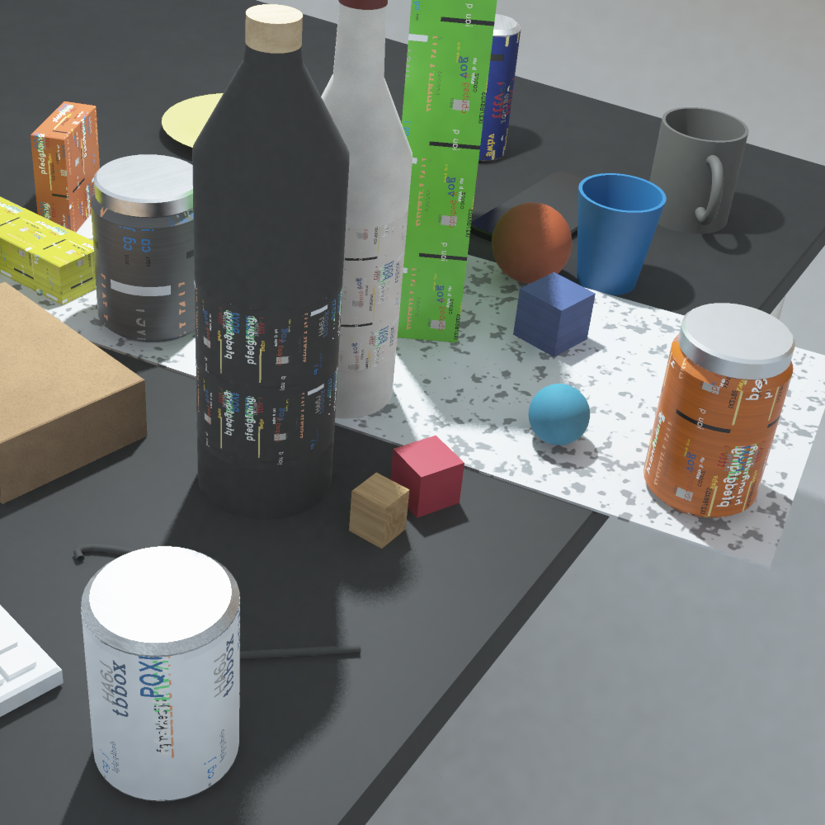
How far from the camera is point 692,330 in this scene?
834mm

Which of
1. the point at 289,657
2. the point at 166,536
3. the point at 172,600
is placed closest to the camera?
the point at 172,600

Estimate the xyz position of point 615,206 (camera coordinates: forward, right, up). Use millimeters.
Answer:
(1134, 172, 174)

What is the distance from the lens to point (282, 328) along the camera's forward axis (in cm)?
77.0

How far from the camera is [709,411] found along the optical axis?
83.2cm

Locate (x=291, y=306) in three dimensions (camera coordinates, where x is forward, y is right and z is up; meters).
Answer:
(0.763, -0.069, 0.060)

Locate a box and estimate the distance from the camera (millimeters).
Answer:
(66, 164), 1085 millimeters

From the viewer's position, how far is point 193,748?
647 millimetres

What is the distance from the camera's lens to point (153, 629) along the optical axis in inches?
24.07

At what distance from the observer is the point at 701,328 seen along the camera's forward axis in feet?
2.746

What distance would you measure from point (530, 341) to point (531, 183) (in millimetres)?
296

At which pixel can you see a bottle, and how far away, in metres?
[268,279], 0.750 metres

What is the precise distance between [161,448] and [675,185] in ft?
1.830

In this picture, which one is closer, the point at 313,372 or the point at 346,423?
the point at 313,372

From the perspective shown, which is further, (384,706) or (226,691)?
(384,706)

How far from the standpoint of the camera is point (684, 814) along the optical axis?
161.0 cm

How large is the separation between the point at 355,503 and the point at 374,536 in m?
0.024

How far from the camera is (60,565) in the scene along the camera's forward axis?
0.801 metres

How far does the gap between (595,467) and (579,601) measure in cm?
101.6
